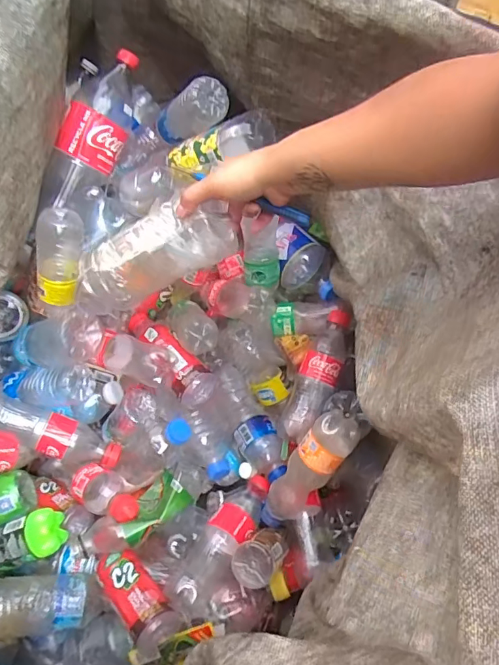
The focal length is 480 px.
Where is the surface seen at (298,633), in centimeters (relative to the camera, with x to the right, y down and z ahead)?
(4.2, 25.7, 41.0)

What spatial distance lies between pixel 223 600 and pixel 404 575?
23.8 centimetres

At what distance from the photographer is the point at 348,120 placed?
38.3 cm

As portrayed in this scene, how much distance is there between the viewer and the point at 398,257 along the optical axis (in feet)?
1.978

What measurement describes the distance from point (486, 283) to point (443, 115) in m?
0.177

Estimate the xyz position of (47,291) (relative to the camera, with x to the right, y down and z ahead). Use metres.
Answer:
(-0.269, -0.055, 0.640)

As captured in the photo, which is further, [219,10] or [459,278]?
[219,10]

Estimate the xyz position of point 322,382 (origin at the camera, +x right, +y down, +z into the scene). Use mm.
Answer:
(99, 68, 649)

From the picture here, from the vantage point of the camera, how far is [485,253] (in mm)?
476

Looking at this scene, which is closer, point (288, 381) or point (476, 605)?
point (476, 605)

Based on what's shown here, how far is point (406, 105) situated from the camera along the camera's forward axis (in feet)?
1.118

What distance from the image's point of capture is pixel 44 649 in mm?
623

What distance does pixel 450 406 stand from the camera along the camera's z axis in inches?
13.14

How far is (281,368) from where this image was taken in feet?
2.396

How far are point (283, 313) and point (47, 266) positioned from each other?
1.113 ft

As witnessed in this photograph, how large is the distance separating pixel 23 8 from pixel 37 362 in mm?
436

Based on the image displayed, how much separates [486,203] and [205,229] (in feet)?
0.922

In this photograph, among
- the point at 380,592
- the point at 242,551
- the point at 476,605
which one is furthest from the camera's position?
the point at 242,551

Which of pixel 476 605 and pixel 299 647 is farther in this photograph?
pixel 299 647

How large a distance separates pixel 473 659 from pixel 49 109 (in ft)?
2.256

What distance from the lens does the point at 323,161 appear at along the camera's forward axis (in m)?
0.400

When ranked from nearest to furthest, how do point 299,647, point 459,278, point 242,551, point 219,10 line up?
point 299,647 → point 459,278 → point 242,551 → point 219,10

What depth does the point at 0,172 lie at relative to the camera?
20.47 inches
